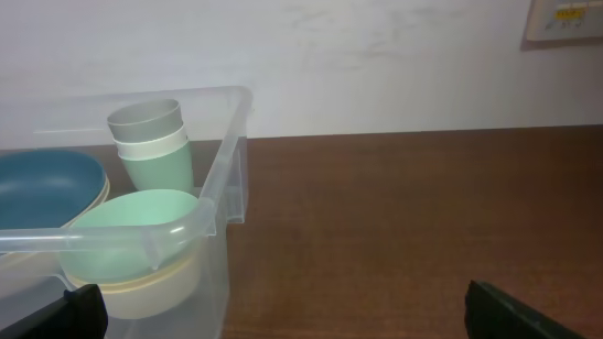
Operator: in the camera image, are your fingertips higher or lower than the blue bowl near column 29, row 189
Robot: Lower.
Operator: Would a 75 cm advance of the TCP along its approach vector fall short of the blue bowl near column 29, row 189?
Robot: No.
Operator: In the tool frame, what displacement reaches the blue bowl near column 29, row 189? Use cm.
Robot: 30.0 cm left, 12.5 cm down and 30.6 cm forward.
